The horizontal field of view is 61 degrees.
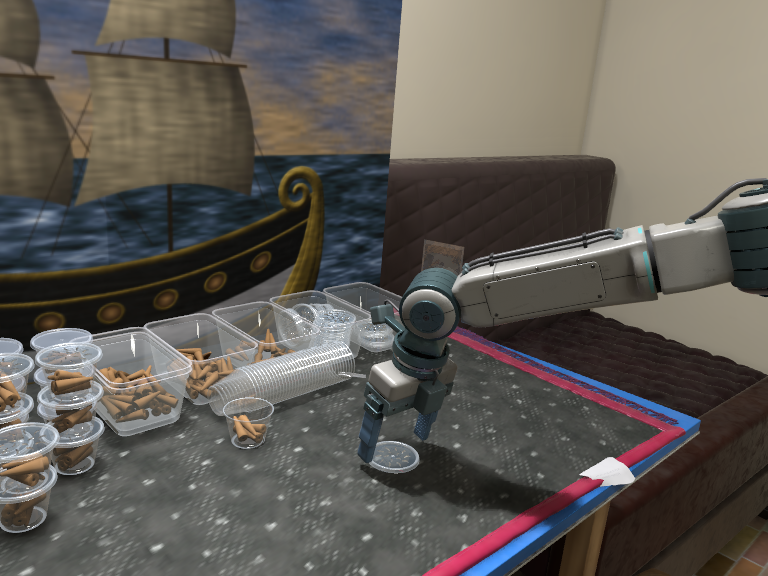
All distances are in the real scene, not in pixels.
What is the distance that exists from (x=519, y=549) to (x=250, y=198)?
2.374 feet

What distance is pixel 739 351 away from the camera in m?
2.114

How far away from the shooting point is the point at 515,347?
205.1cm

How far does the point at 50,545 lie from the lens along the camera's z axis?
0.670m

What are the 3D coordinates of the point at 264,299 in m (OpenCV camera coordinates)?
(-0.223, 0.021, 1.230)

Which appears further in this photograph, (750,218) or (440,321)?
(440,321)

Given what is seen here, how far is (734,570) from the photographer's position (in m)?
1.769

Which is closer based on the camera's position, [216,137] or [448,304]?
[448,304]

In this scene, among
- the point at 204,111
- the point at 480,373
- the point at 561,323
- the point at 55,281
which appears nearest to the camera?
the point at 55,281

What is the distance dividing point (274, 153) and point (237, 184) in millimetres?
88

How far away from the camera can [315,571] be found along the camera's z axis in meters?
0.664

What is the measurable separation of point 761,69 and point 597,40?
0.563 meters

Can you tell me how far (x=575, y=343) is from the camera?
2123mm

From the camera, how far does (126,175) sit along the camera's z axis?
999mm

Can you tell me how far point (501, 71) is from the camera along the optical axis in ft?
6.680

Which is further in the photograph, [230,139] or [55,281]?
[230,139]

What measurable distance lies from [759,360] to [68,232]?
2.006 metres

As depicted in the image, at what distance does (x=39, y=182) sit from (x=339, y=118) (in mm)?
529

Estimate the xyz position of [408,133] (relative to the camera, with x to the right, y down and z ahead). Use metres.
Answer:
(0.069, -0.436, 1.857)

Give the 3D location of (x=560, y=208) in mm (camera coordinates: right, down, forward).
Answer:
(571, -257, 2129)

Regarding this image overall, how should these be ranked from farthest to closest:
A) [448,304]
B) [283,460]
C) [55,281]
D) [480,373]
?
[480,373] > [55,281] > [283,460] > [448,304]

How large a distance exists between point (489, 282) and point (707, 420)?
1240 mm

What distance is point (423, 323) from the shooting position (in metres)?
0.746
